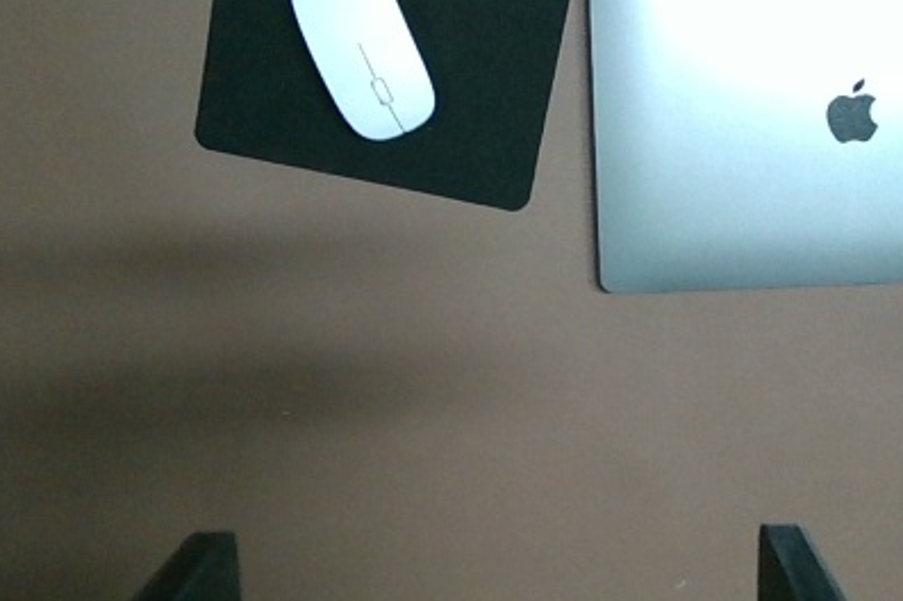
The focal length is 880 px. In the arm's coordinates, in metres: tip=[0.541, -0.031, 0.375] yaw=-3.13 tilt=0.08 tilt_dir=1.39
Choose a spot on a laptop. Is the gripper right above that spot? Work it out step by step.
Laptop: pixel (838, 103)
Going straight down, the gripper lands at: (552, 212)
Gap right in the picture ≈ 0.171 m
Gap up in the picture ≈ 0.063 m
Picture right, in the arm's axes = (cos(yaw), sin(yaw)) = (cos(-3.13), sin(-3.13)) = (-1.000, -0.012)
Picture up, in the arm's axes = (-sin(yaw), cos(yaw)) = (0.012, -1.000)
Move = gap right × picture right + gap up × picture up = 0.171 × (-1.000, -0.012) + 0.063 × (0.012, -1.000) = (-0.170, -0.065) m
Target = tip + move = (0.541, -0.031) + (-0.170, -0.065) = (0.371, -0.096) m
Length of the move = √((-0.170)² + (-0.065)²) = 0.182 m
Lined up (within 0.02 m)? 0.182 ≥ 0.02, so no
